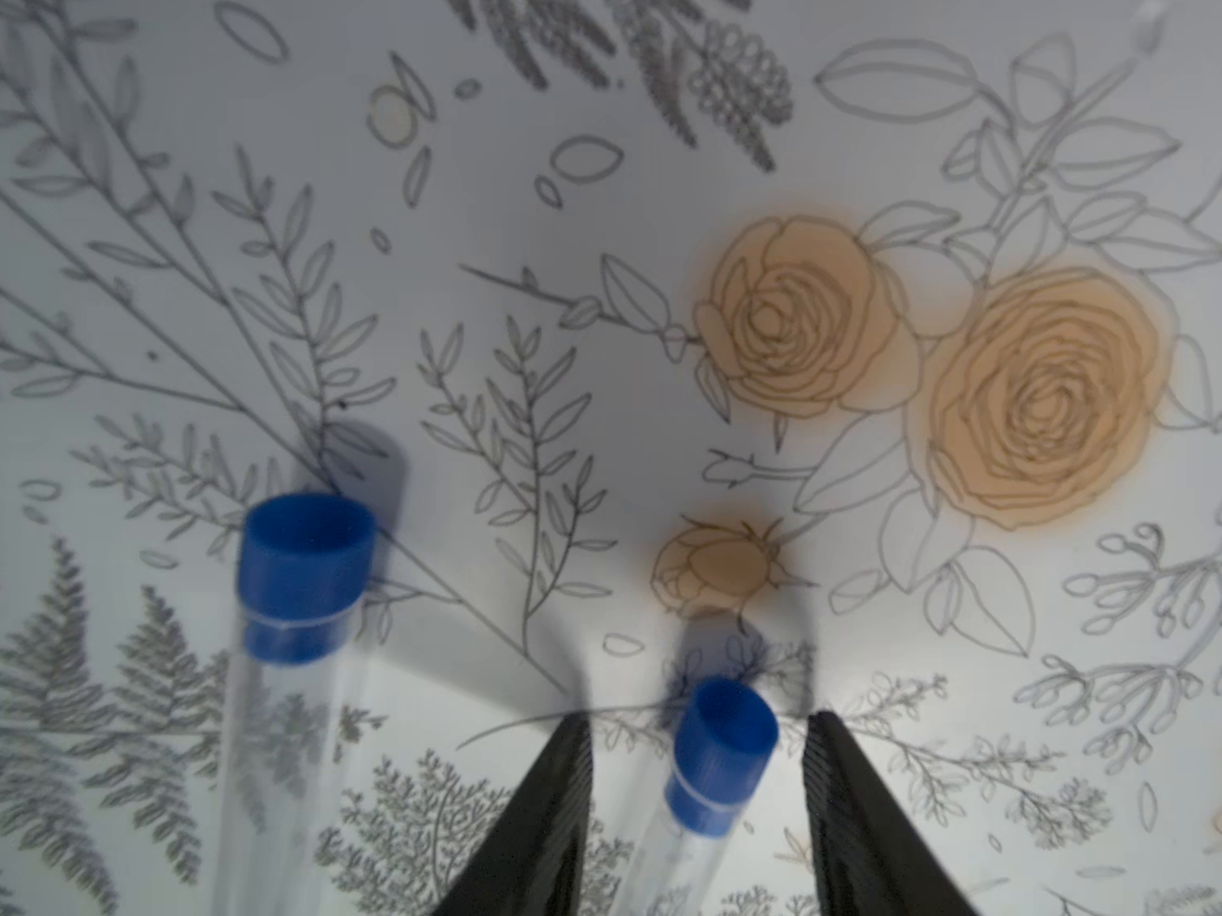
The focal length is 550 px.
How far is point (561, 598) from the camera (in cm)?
8.9
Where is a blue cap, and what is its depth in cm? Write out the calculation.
Position in the image: (729, 731)
Edge pixels: (675, 739), (761, 775)
Size in pixels = √((761 − 675)² + (775 − 739)²) = 93 px
Real size ≈ 1.4 cm
Distance = focal length × real size / size in pixels = 550 × 1.4 / 93 = 8.3 cm
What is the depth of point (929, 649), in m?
0.097
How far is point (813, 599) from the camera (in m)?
0.092
